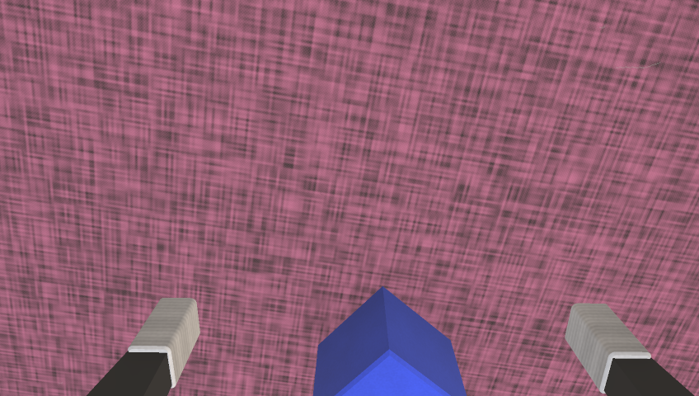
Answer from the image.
> What's the depth to the cube? Roughly is fine. Reply in plain English.
The camera is 6 inches from the cube.
> What's the depth to the spot at <84, 238>? Roughly is fine. Reply in plain English.
The camera is 7 inches from the spot at <84, 238>.
> What's the depth to the spot at <100, 122>? Roughly is fine. Reply in plain English.
The camera is 6 inches from the spot at <100, 122>.
> What's the depth to the spot at <96, 16>? Roughly is fine. Reply in plain English.
The camera is 6 inches from the spot at <96, 16>.
